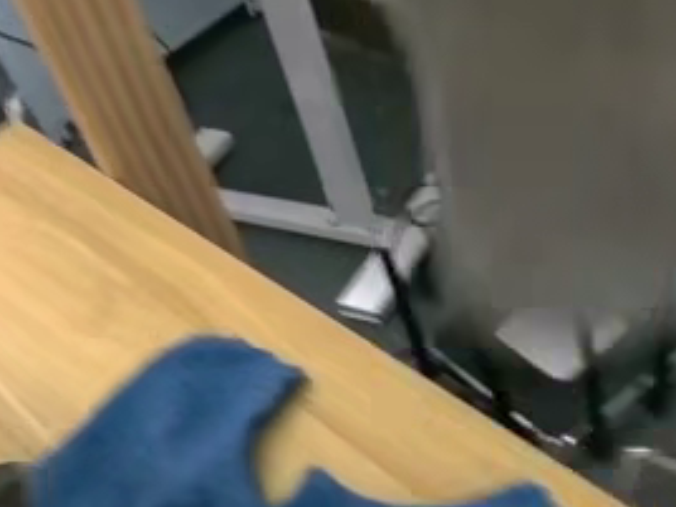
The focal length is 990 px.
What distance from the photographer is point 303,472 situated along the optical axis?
0.283 metres

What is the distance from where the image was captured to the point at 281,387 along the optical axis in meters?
0.312

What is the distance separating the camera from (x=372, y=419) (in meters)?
0.297

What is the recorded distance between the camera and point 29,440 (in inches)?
12.84

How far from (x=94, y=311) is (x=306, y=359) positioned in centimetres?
9.4

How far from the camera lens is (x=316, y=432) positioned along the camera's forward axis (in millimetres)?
300

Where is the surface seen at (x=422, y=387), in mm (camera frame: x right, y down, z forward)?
(25, 41, 302)

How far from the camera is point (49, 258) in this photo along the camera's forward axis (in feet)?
1.311

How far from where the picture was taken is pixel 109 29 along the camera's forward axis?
1.443 ft

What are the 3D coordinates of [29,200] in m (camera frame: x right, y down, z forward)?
(-0.137, -0.023, 0.435)

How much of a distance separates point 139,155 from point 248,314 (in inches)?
6.00

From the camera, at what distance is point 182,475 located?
11.59 inches

